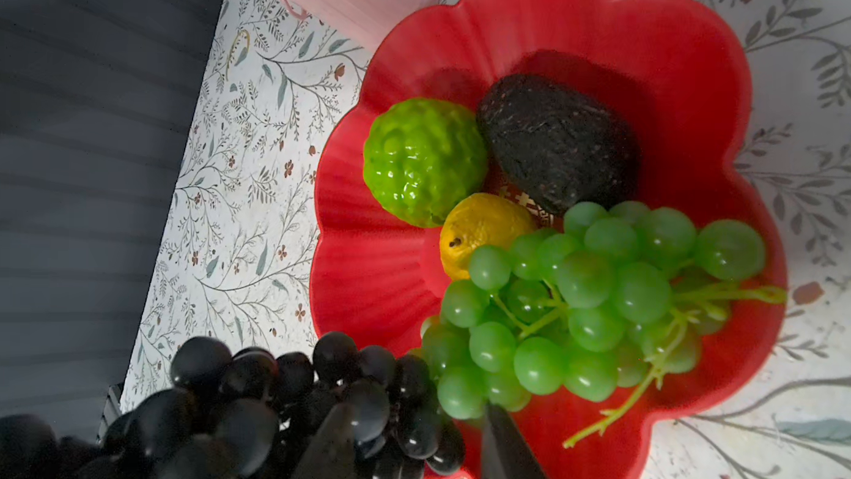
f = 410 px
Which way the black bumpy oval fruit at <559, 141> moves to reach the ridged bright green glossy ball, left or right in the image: left.
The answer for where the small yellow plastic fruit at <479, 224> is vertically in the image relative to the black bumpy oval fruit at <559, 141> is down.
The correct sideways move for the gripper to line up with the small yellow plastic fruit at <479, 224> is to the right.
